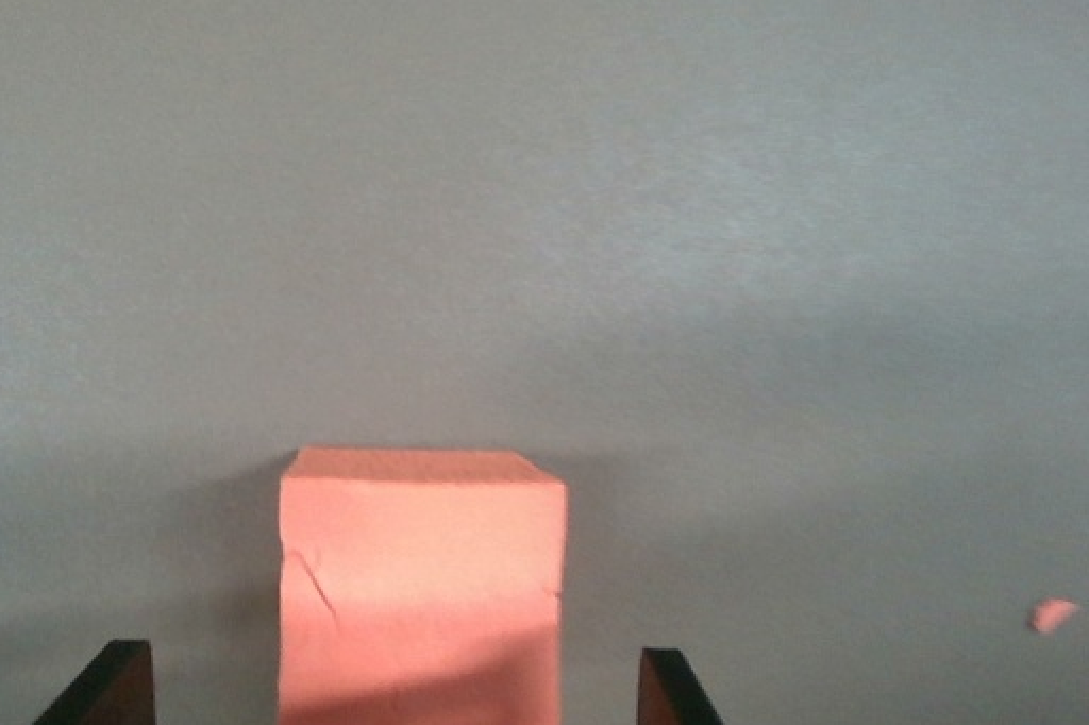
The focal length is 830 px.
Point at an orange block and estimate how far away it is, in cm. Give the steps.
Location: (422, 555)
Edge pixels: (281, 605), (558, 610)
Span in the image = sqrt((558 - 281)^2 + (610 - 605)^2) = 277 px
Physical span: about 5.5 cm
Distance from the camera = focal length * physical span / span in the image = 830 * 5.5 / 277 = 16.5 cm
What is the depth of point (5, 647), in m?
0.215
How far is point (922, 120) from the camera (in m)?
0.234
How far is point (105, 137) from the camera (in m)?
0.213
